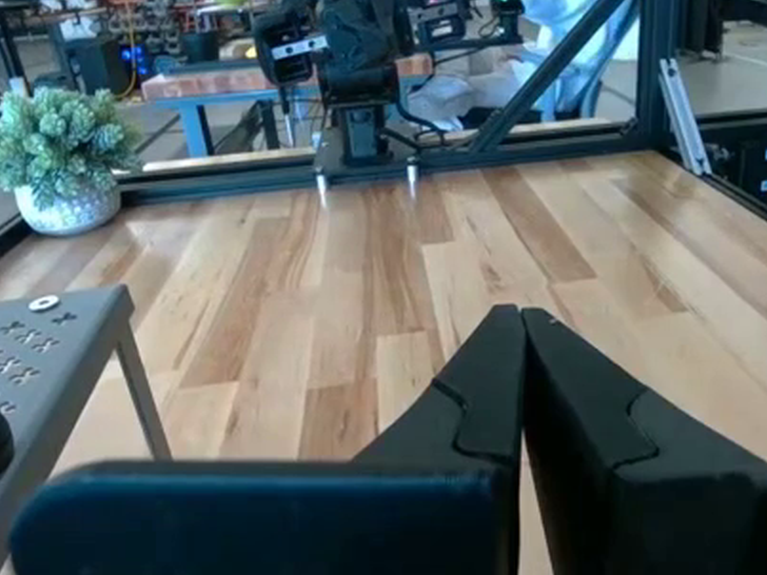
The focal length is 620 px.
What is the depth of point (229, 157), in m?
0.84
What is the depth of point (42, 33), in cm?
454.2
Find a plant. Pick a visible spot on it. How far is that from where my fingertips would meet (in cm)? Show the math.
Where the fingertips would meet: pixel (521, 347), depth ~ 11.0 cm
Plant: pixel (61, 139), depth ~ 59.6 cm
Forward = object depth - fingertip depth = 59.6 - 11.0 = 48.6 cm
Right of the fingertips ~ -40.3 cm
Down from the fingertips ~ -11.7 cm
Straight-line distance = sqrt(forward**2 + right**2 + down**2) = sqrt(48.6**2 + (-40.3)**2 + (-11.7)**2) = 64.2 cm
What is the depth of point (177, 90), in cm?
177.0
